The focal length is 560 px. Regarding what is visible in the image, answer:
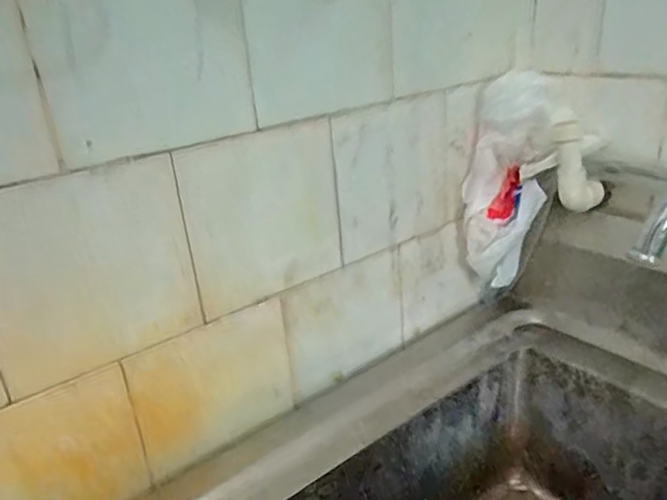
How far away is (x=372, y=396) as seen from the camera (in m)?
0.557

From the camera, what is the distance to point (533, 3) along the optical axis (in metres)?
0.630

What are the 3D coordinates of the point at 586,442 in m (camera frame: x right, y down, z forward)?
(0.273, 0.208, 0.607)

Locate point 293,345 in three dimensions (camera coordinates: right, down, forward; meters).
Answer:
(-0.040, 0.095, 0.557)

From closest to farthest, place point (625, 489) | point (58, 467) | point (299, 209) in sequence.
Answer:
point (58, 467) → point (299, 209) → point (625, 489)

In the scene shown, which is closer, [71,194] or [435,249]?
[71,194]

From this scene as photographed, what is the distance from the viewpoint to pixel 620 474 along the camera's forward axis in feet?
1.910

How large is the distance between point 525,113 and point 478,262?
0.551ft

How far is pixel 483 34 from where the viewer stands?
0.619 m

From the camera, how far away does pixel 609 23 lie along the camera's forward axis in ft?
1.923

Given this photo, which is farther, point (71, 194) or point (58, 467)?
point (58, 467)

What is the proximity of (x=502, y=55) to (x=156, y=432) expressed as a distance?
532 mm

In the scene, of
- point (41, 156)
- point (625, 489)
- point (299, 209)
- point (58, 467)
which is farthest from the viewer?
point (625, 489)

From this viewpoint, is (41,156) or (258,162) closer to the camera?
(41,156)

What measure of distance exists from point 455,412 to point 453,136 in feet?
0.968

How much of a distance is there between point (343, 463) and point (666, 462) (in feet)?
1.033

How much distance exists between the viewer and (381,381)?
0.572m

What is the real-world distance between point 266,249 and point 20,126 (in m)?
0.221

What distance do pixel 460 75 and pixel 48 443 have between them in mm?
529

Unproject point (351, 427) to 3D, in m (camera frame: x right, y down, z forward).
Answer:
(0.016, 0.164, 0.521)

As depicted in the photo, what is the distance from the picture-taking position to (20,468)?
1.379 feet

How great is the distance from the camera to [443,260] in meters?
0.649

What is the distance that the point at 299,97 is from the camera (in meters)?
0.532
